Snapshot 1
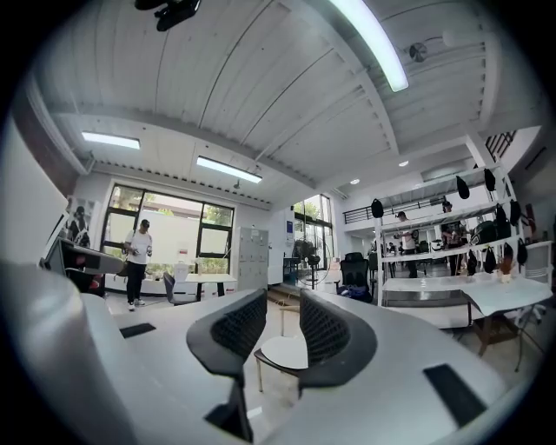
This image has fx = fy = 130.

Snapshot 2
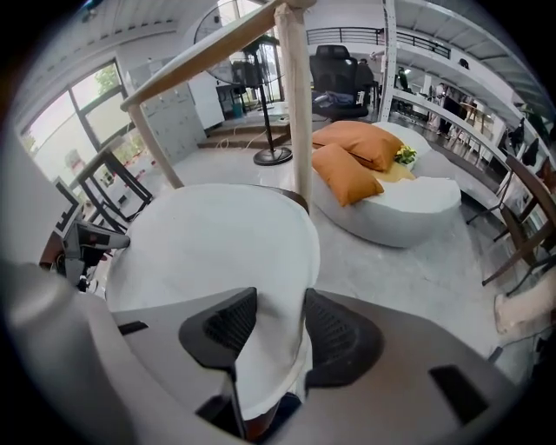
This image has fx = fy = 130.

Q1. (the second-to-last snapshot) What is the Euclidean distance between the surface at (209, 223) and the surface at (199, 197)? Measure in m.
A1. approx. 0.87 m

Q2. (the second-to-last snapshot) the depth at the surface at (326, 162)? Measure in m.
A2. approx. 2.71 m

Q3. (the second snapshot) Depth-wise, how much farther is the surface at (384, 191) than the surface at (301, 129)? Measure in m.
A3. approx. 0.33 m

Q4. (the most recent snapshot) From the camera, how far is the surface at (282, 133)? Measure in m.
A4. approx. 1.66 m

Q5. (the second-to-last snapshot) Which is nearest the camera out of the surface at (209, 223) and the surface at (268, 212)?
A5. the surface at (209, 223)

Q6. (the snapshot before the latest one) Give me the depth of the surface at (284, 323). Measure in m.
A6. approx. 2.01 m

